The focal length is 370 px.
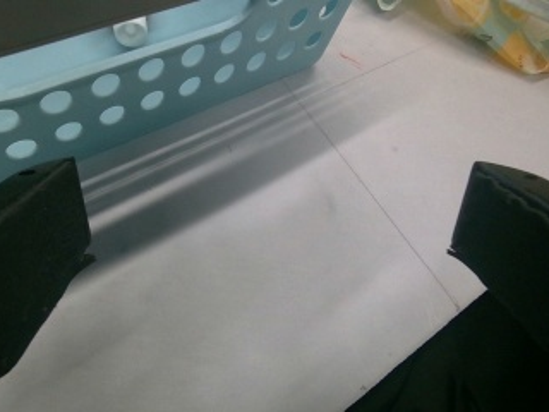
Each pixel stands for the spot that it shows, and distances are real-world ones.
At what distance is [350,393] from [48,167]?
109mm

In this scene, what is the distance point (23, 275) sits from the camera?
60 millimetres

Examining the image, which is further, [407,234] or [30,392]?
[407,234]

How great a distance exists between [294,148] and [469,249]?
8.7 centimetres

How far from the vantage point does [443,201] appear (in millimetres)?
163

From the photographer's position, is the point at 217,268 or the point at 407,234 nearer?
the point at 217,268

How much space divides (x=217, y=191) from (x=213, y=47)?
0.050 metres

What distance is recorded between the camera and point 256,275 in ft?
0.426

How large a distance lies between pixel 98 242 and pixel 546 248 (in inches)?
4.67

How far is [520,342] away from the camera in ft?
0.471

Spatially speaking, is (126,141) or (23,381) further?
(126,141)

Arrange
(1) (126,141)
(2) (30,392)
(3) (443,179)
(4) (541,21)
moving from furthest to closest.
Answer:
(4) (541,21), (3) (443,179), (1) (126,141), (2) (30,392)

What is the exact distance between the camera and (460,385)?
0.430 feet

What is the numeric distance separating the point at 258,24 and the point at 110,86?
53mm

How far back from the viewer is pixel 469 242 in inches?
3.26

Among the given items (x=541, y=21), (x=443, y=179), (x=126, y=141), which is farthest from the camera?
(x=541, y=21)

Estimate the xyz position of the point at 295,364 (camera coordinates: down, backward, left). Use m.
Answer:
(0.051, -0.120, -0.007)

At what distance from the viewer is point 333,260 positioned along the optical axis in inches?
5.49

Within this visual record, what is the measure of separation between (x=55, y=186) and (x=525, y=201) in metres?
0.087

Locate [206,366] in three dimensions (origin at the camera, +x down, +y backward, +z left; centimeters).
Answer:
(5.0, -11.4, 2.1)

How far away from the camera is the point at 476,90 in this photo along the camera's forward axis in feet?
0.654

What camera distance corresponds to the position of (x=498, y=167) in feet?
0.264

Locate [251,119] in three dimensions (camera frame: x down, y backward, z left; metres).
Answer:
(-0.037, -0.158, 0.010)
